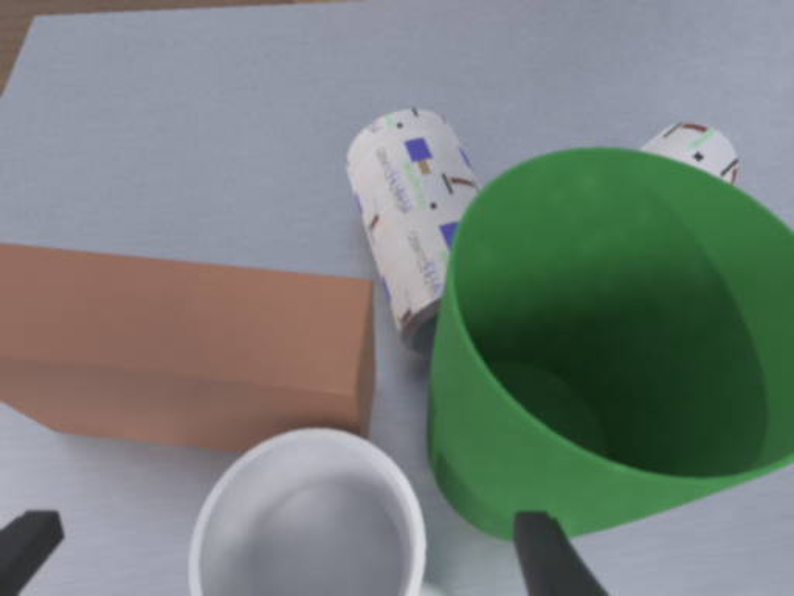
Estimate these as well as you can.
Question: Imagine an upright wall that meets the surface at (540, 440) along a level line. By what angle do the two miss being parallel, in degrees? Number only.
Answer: 1

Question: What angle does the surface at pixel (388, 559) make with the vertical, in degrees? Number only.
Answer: 90

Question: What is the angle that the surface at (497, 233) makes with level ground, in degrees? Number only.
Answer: 90

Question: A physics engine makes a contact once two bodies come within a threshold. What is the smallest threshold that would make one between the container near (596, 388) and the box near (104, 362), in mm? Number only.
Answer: 23

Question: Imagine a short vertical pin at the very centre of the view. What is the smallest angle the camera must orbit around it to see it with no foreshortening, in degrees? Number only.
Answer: 59

